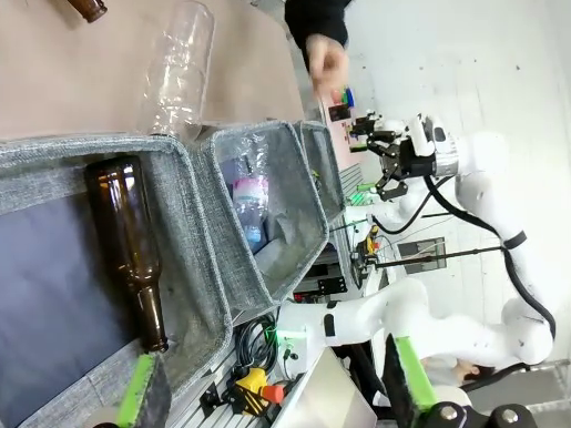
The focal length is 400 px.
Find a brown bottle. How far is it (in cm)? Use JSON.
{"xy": [115, 180], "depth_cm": 34.4}
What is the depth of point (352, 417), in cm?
127.4
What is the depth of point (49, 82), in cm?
32.1
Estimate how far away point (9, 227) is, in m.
0.274
